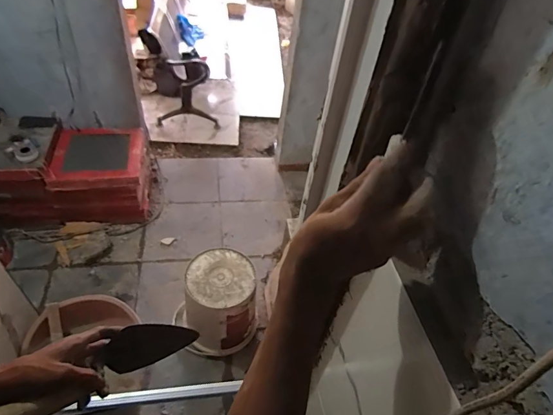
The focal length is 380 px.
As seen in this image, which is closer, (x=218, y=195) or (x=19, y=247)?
(x=19, y=247)

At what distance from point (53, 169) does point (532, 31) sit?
6.084 ft

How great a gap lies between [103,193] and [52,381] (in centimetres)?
148.7

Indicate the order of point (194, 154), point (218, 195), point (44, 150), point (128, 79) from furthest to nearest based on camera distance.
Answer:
1. point (194, 154)
2. point (218, 195)
3. point (128, 79)
4. point (44, 150)

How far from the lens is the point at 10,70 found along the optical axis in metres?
1.71

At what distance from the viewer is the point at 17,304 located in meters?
1.33

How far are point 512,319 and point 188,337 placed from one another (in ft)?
1.48

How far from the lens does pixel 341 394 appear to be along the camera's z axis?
1292mm

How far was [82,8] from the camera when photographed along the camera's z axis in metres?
1.62

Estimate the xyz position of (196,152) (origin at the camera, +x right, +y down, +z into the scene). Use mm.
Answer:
(-561, -379, 2645)

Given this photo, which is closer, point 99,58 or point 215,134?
point 99,58

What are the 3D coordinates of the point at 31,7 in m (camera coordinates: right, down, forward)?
(-1.000, -0.812, 1.563)

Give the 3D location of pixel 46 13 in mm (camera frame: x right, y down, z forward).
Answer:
(-962, -804, 1601)

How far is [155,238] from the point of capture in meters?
1.89

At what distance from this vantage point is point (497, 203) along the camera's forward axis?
11.12 inches

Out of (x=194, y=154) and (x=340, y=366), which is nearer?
(x=340, y=366)

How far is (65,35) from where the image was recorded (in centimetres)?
167.4

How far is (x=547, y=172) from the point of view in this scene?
243mm

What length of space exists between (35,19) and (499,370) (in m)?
1.98

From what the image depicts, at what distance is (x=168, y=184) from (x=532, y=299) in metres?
2.08

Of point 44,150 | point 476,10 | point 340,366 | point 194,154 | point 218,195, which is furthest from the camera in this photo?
point 194,154

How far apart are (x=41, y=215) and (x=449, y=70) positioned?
1.94m

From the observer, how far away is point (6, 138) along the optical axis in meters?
1.69
